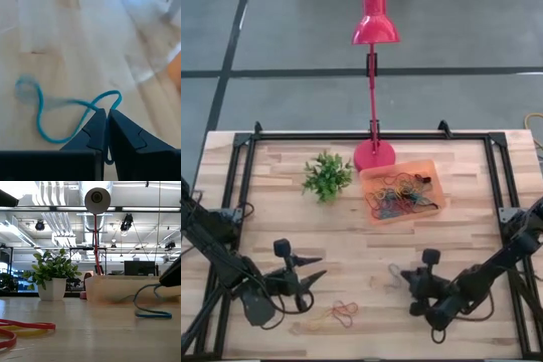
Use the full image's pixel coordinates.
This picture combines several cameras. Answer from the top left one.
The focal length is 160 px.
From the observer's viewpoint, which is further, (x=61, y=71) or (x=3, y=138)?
(x=61, y=71)

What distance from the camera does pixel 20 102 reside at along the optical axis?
135mm

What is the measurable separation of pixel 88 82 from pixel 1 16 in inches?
4.57

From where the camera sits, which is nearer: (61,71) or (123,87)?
(61,71)

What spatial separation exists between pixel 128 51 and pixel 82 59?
0.265ft

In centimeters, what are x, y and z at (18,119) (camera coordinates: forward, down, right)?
(12.7, 2.3, -5.5)

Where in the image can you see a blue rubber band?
[50, 113]

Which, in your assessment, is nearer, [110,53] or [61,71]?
[61,71]

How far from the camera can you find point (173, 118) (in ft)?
0.646

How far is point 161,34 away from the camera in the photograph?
1.001ft

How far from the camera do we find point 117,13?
0.918 ft

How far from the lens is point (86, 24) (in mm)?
227

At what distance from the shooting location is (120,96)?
18.2 cm

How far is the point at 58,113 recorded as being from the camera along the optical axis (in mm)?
143

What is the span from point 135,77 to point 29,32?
0.136 m

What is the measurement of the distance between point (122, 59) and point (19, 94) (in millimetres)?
138

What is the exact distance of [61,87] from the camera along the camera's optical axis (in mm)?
157

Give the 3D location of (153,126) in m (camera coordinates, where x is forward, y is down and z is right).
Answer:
(0.178, 0.039, 0.070)
